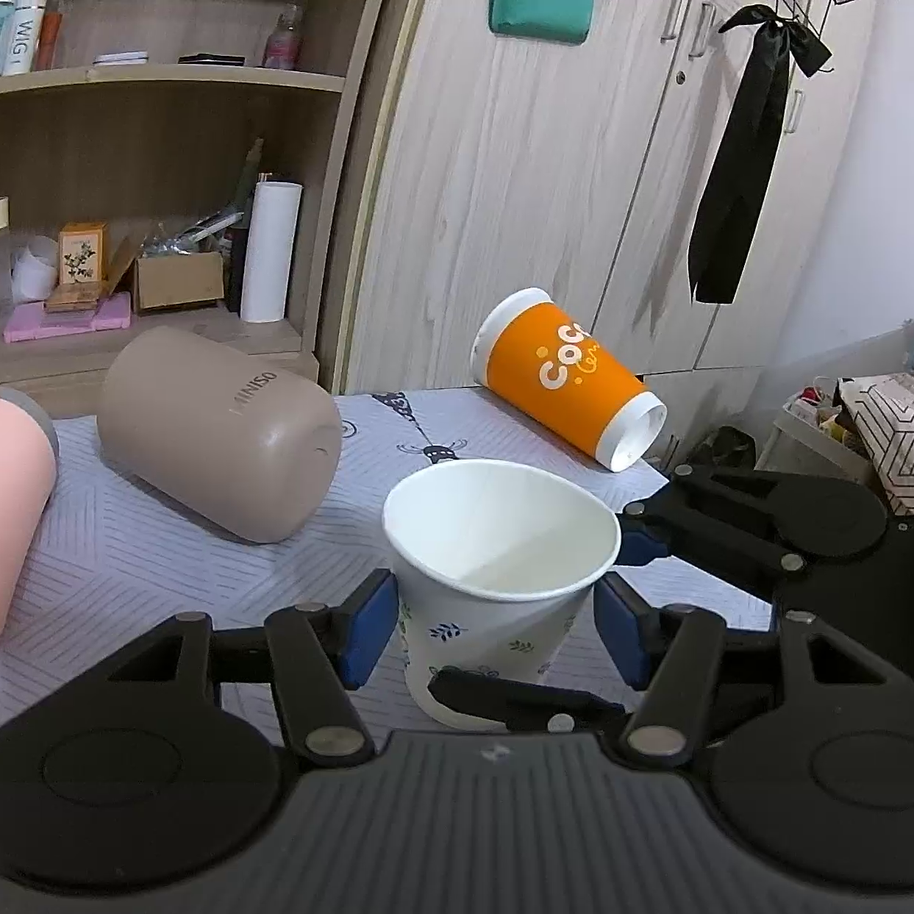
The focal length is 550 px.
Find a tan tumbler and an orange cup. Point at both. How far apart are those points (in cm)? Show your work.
Tan tumbler: at (221, 457), depth: about 19.6 cm
Orange cup: at (565, 387), depth: about 36.2 cm
Offset in the image plane: about 16.1 cm
Depth offset = 36.2 - 19.6 = 16.6 cm
Distance = sqrt(offset in the image plane^2 + depth offset^2) = sqrt(16.1^2 + 16.6^2) = 23.1 cm
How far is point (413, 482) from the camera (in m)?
0.167
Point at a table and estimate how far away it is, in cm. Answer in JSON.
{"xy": [118, 589], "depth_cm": 18.2}
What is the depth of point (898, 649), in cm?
10.9
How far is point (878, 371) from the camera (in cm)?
105.6
